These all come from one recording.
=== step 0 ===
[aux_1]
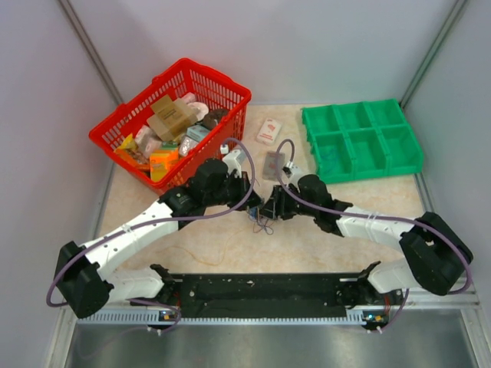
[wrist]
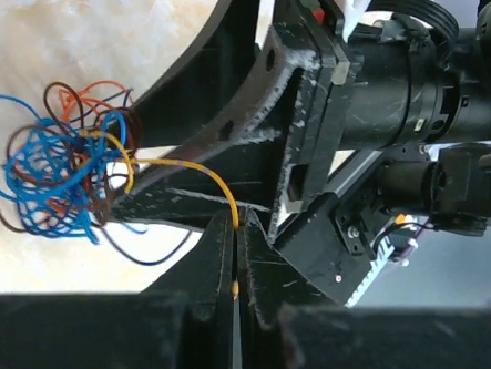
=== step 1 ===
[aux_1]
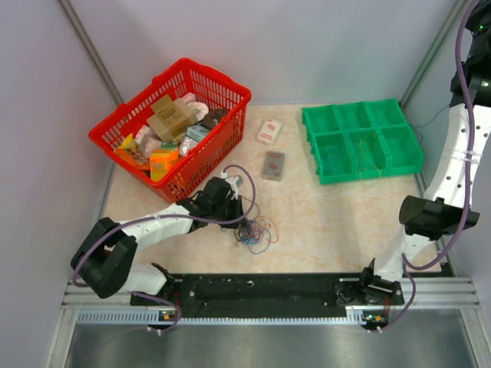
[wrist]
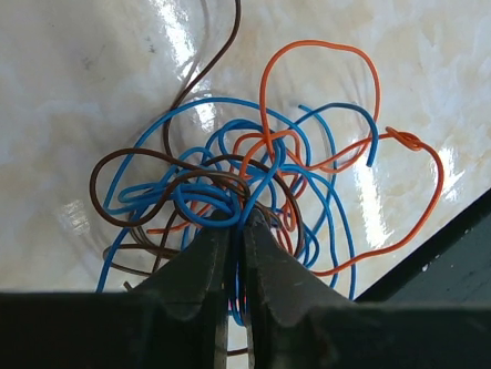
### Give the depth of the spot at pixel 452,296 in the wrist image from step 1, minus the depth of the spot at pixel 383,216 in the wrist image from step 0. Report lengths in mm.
-179 mm

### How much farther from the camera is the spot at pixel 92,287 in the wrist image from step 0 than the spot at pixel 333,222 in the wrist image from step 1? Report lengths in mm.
69 mm

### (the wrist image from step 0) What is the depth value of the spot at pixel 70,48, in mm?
288 mm

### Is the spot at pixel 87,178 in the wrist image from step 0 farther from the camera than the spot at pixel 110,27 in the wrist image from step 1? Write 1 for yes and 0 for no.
1

